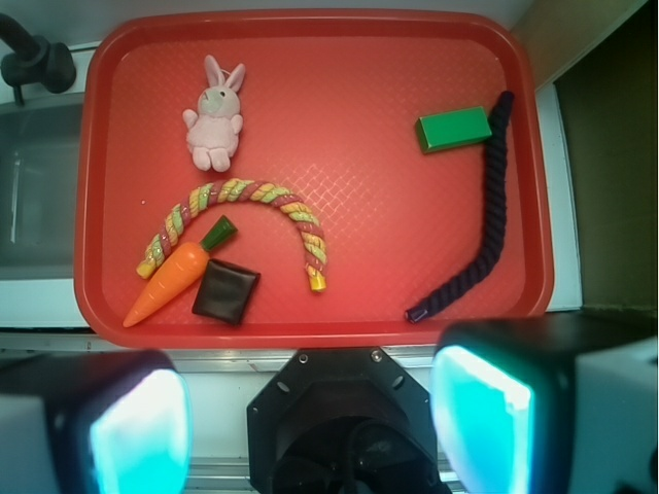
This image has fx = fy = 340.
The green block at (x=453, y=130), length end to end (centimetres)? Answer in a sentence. The maximum extent of the green block at (x=453, y=130) is roughly 6.4 centimetres.
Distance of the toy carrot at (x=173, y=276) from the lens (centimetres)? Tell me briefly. The toy carrot at (x=173, y=276) sits 27.7 centimetres from the camera.
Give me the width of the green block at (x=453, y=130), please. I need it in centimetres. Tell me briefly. Measured across, the green block at (x=453, y=130) comes to 3.3 centimetres.
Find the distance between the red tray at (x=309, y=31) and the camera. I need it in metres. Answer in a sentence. The red tray at (x=309, y=31) is at a depth of 0.316 metres.
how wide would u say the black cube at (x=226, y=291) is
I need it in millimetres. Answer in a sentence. The true width of the black cube at (x=226, y=291) is 41 millimetres.
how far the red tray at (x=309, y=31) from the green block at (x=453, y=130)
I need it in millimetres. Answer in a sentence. The distance separating the red tray at (x=309, y=31) and the green block at (x=453, y=130) is roughly 166 millimetres.
